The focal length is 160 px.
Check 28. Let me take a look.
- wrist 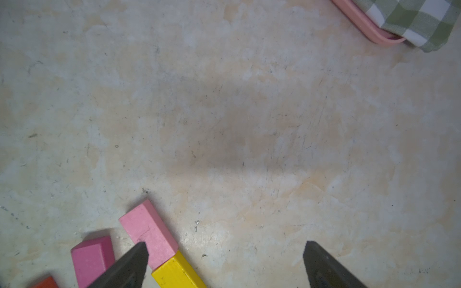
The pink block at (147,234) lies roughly 4.1 inches from the fingertips.
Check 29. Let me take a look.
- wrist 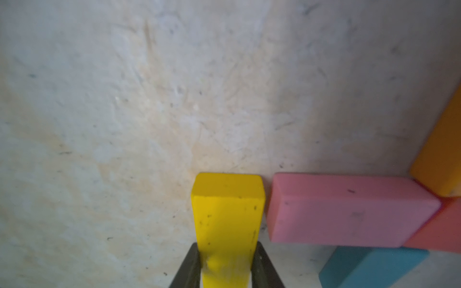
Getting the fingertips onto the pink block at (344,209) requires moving 1.8 inches to the right, 1.6 inches up and 0.6 inches back.
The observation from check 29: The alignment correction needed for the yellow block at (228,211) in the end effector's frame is 0.0 inches to the left and 1.5 inches up.
